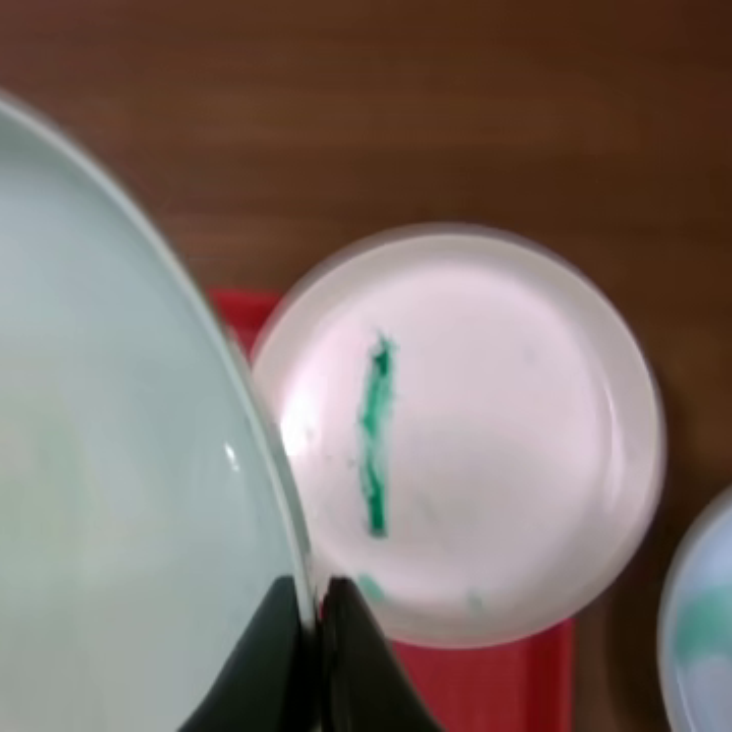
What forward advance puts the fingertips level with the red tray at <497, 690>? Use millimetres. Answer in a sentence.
Depth-wise, along the approach, the red tray at <497, 690> lies in front of the fingers by 131 millimetres.
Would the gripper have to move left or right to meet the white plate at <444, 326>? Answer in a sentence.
Compared with the jaws, the white plate at <444, 326> is off to the right.
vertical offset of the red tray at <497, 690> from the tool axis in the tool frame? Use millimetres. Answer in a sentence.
For the arm to point straight at the red tray at <497, 690>, its up/down shift in the gripper's own frame is 178 millimetres down.
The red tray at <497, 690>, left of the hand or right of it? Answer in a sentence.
To center on the red tray at <497, 690>, the arm must translate right.
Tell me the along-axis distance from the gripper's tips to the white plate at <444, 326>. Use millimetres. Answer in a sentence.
The forward offset of the white plate at <444, 326> from the gripper's fingertips along the approach axis is 231 millimetres.
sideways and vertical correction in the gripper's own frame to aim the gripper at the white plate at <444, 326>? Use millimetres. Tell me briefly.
Shift 63 millimetres right and 47 millimetres down.
